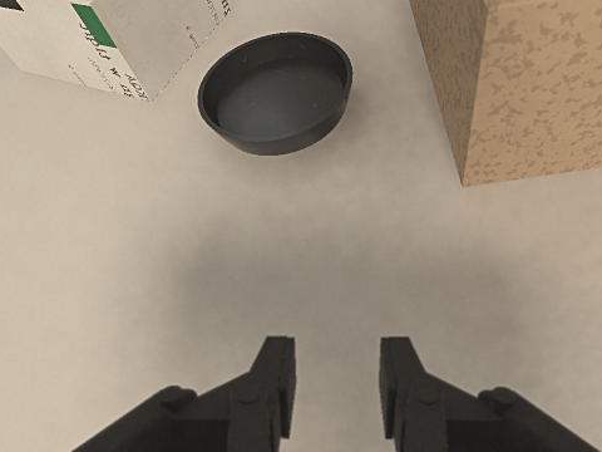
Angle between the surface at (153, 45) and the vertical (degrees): 0°
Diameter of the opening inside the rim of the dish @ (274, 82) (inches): 2.8in
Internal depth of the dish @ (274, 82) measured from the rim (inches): 0.4in
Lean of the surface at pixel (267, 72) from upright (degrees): 90°
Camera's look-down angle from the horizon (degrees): 55°
